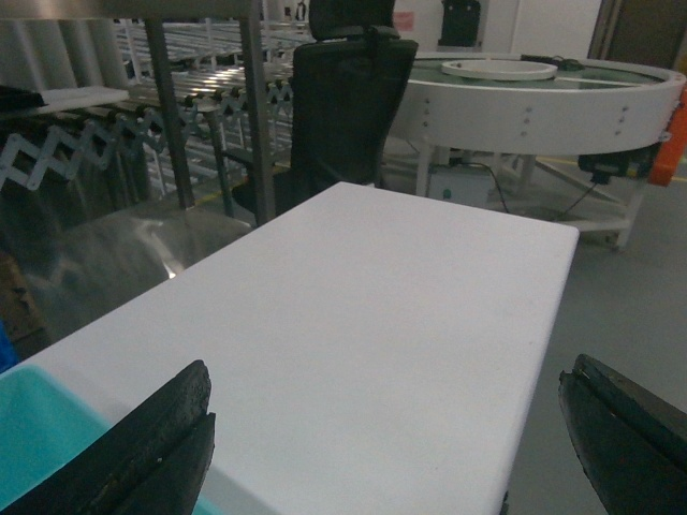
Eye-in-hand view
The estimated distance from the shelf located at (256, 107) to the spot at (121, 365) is 0.835 m.
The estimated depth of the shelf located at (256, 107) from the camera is 1.115 m.
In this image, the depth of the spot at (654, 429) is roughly 0.077 m.
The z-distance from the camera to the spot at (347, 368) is 0.460 m.
